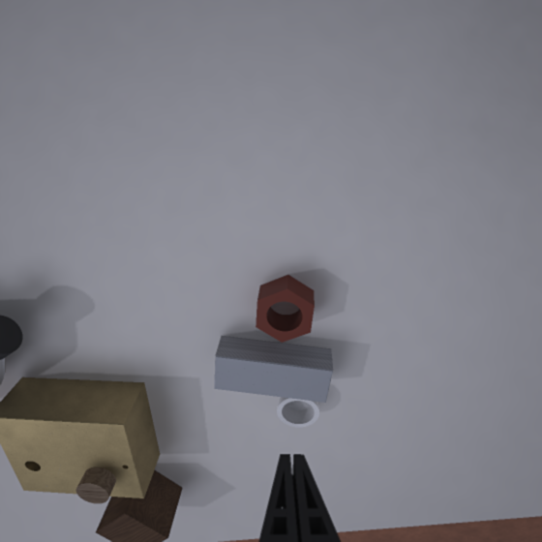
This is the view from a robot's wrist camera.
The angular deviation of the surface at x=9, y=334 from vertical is 0 degrees.
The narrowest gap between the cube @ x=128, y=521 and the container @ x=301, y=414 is 15.7 cm.
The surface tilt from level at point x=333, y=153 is 0 degrees.
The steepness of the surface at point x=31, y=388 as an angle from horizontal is 90 degrees.
